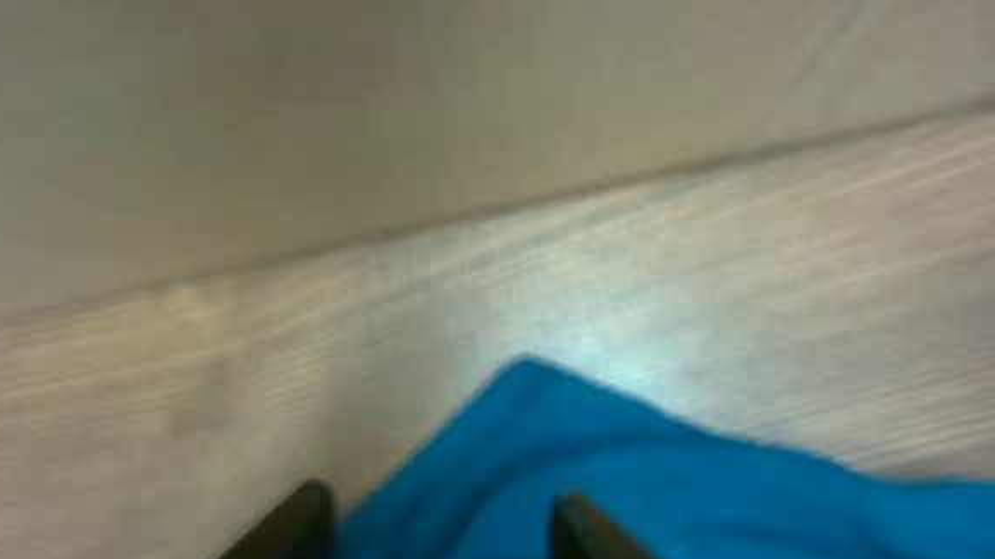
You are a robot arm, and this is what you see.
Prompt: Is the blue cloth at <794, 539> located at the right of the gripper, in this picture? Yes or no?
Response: yes

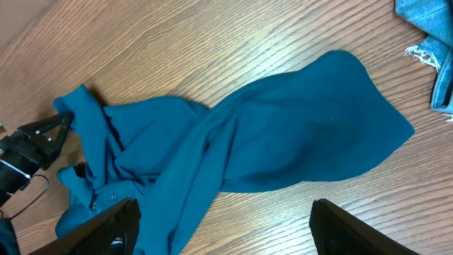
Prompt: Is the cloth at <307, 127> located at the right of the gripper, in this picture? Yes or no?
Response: yes

